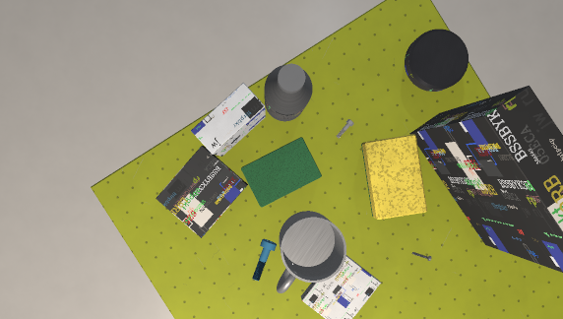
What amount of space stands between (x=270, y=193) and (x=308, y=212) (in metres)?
0.06

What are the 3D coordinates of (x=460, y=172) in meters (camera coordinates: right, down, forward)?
(0.230, 0.017, 0.773)

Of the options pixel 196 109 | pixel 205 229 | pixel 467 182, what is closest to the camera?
pixel 467 182

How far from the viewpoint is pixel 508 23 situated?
1.51 m

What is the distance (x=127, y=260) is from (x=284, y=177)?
77.9cm

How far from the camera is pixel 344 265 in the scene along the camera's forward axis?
849 mm

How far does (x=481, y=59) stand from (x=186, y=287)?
3.283 ft

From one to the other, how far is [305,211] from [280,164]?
0.08m

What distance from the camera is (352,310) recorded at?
0.85 m

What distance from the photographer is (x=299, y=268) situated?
84.6 cm

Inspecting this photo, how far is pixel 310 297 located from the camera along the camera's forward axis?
2.779ft

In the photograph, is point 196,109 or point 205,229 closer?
point 205,229

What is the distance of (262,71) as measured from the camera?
149.1 cm

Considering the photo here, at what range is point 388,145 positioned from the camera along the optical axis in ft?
2.77

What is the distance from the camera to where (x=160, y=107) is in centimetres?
148.4

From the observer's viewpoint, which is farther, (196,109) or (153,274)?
(196,109)

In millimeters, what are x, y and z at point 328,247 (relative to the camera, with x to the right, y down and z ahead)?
(69, 130, 875)
